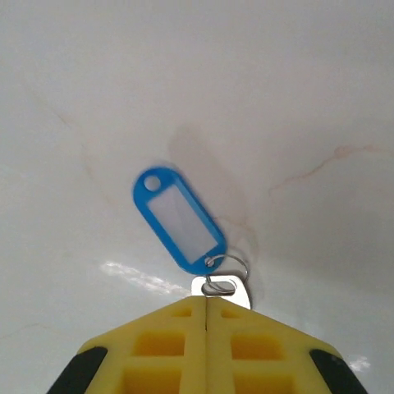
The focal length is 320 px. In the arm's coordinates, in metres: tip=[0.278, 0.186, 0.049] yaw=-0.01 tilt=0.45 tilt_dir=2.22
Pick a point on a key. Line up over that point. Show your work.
Key: pixel (222, 288)
Spot straight below the gripper: (235, 266)
Error right in the picture ≈ -0.006 m
Error up in the picture ≈ -0.010 m
Picture right, in the arm's axes = (cos(yaw), sin(yaw)) = (cos(-0.01), sin(-0.01)) = (1.000, -0.010)
Picture up, in the arm's axes = (-sin(yaw), cos(yaw)) = (0.010, 1.000)
Move = error right * picture right + error up * picture up = -0.006 * (1.000, -0.010) + (-0.010) * (0.010, 1.000) = (-0.006, -0.010) m
New position = tip + move = (0.278, 0.186) + (-0.006, -0.010) = (0.272, 0.176) m
Distance to move = sqrt((-0.006)^2 + (-0.010)^2) = 0.012 m
Lined up to begin with (within 0.02 m)? 0.012 < 0.02, so yes
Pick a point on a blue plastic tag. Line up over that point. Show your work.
Blue plastic tag: pixel (180, 218)
Spot straight below the gripper: (235, 266)
Error right in the picture ≈ -0.025 m
Error up in the picture ≈ 0.019 m
Picture right, in the arm's axes = (cos(yaw), sin(yaw)) = (cos(-0.01), sin(-0.01)) = (1.000, -0.010)
Picture up, in the arm's axes = (-sin(yaw), cos(yaw)) = (0.010, 1.000)
Move = error right * picture right + error up * picture up = -0.025 * (1.000, -0.010) + 0.019 * (0.010, 1.000) = (-0.025, 0.019) m
New position = tip + move = (0.278, 0.186) + (-0.025, 0.019) = (0.253, 0.205) m
Distance to move = sqrt((-0.025)^2 + 0.019^2) = 0.031 m
Lined up to begin with (within 0.02 m)? 0.031 >= 0.02, so no
